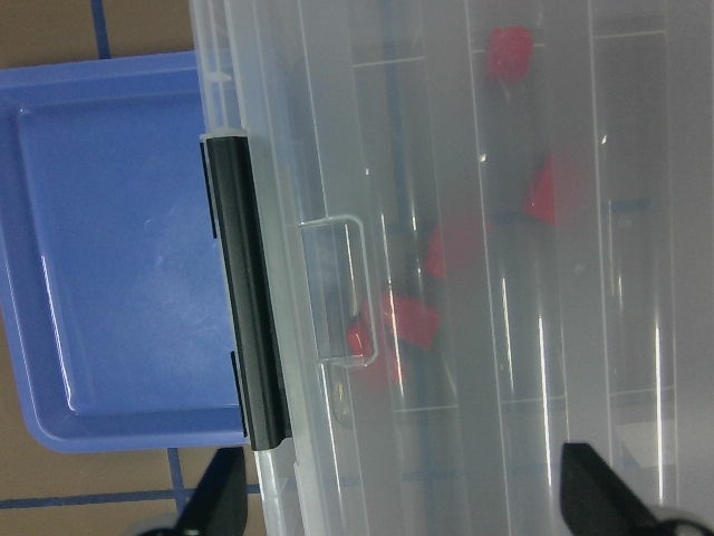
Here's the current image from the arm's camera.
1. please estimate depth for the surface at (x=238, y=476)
13.7 cm
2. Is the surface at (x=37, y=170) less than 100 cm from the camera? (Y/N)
Y
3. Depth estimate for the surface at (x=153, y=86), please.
42.4 cm
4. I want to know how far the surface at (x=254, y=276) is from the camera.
26.0 cm
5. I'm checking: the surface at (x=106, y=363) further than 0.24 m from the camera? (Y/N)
Y
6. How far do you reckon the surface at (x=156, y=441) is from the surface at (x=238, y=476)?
38.0 cm
